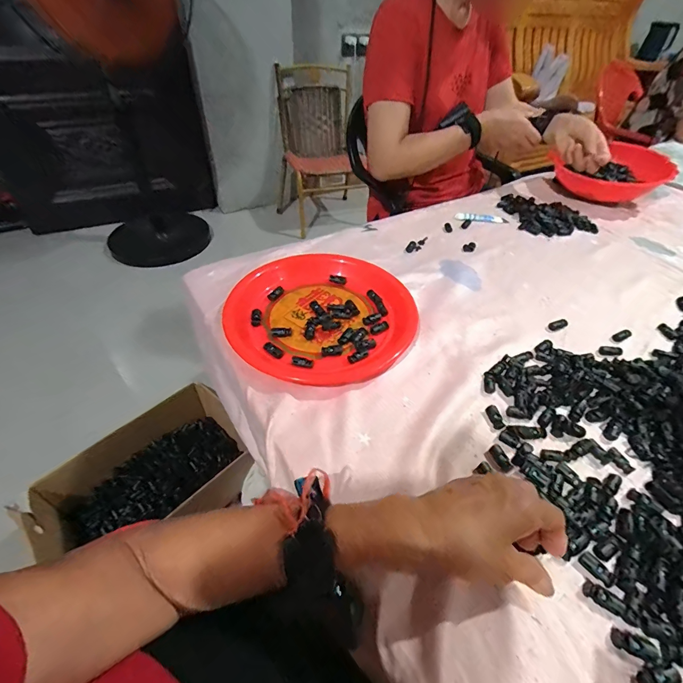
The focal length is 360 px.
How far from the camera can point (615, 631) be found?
11.06 inches

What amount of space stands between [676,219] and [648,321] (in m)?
0.416

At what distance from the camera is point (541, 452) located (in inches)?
14.94

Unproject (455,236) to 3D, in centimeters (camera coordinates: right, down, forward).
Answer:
(21.7, -20.0, 69.0)

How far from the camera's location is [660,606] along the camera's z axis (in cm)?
28.6

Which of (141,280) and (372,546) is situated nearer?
(372,546)

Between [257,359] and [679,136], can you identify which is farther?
[679,136]

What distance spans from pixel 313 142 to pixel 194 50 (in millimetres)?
532

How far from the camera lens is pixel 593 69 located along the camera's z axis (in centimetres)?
206.0

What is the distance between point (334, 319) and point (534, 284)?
0.349m

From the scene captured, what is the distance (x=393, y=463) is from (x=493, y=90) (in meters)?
0.944

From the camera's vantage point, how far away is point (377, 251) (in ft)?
2.147

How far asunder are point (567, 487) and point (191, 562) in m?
0.346

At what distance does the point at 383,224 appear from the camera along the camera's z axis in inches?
27.67

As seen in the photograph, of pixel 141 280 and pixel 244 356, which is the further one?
pixel 141 280

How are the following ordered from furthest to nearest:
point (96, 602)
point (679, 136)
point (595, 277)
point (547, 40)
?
point (547, 40), point (679, 136), point (595, 277), point (96, 602)

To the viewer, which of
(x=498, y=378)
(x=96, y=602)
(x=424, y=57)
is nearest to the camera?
(x=96, y=602)

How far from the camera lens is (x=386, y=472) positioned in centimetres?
36.6

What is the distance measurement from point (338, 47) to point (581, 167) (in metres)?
1.475

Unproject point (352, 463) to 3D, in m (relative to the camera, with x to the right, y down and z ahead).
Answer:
(0.011, 0.125, 0.371)

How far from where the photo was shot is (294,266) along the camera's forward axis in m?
0.568

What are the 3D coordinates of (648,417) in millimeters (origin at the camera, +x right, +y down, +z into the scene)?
(339, 84, 401)

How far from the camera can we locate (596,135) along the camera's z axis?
0.704 meters
